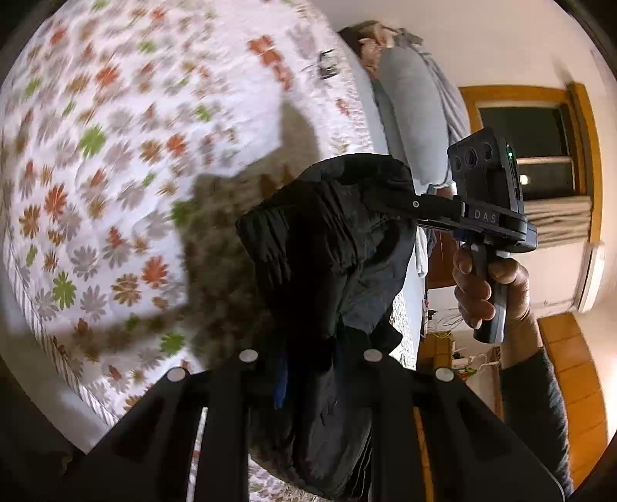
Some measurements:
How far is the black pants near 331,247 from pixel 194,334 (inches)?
Approx. 3.2 inches.
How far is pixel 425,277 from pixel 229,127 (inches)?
Approx. 86.5 inches.
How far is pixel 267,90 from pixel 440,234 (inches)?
Approx. 79.8 inches.
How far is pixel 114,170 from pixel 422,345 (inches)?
Approx. 111.7 inches.
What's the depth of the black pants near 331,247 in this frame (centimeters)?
Approx. 9.5 centimeters.
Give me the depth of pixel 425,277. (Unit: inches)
Approx. 78.7 inches.
